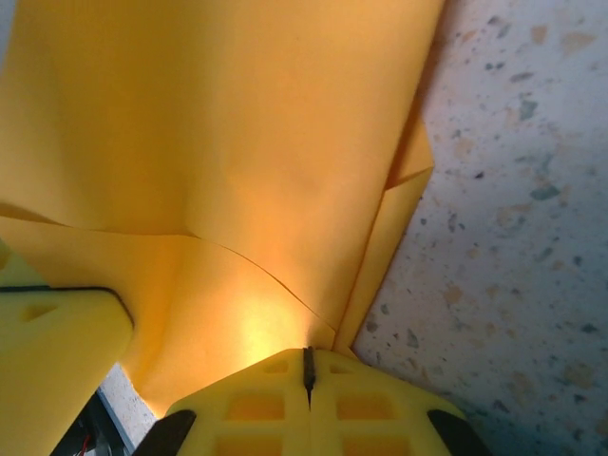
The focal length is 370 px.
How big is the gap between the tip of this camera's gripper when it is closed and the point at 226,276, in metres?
0.03

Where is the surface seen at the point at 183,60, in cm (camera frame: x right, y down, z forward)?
(-2.3, -3.2, 7.0)

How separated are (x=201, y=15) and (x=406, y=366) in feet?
0.26

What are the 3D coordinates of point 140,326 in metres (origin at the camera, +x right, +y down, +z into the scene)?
(-0.041, 0.023, 0.091)

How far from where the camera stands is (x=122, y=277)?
0.08 m

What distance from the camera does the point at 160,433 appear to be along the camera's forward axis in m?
0.06

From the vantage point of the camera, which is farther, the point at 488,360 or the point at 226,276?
the point at 226,276

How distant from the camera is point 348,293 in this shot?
0.255 feet

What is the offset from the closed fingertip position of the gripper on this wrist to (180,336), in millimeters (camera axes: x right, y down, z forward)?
(-37, -5, 11)

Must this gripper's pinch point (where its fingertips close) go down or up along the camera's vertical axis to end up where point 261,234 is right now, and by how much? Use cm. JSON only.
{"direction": "up", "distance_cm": 3.4}

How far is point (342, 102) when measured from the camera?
0.07 metres

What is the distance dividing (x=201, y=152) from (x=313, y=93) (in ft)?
0.09

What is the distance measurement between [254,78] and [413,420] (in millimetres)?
67

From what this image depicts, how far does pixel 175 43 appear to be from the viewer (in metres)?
0.07

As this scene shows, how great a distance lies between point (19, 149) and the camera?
0.06 metres

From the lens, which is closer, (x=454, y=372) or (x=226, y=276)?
(x=454, y=372)

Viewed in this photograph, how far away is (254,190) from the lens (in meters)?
0.08

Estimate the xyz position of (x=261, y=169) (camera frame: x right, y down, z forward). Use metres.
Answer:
(-0.009, -0.013, 0.079)

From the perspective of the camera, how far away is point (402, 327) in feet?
0.24

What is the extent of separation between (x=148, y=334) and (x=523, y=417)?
0.277 feet

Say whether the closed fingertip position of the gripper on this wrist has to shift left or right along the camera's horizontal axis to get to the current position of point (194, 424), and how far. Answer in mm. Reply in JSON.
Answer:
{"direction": "left", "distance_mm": 19}

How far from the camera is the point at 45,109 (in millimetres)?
63

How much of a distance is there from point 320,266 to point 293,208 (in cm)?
1.4

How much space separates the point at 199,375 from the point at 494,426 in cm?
8.1
